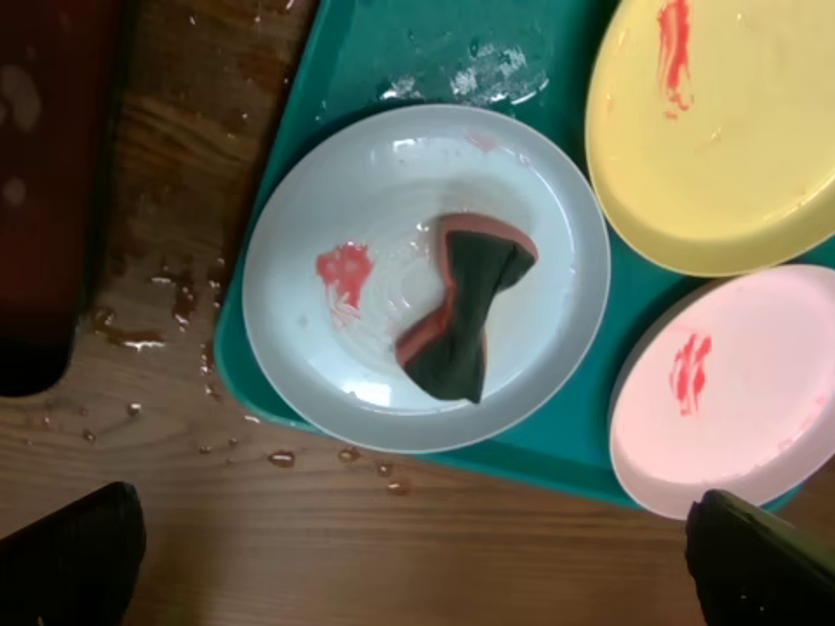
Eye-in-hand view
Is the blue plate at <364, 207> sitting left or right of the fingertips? left
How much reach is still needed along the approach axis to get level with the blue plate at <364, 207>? 0.200 m
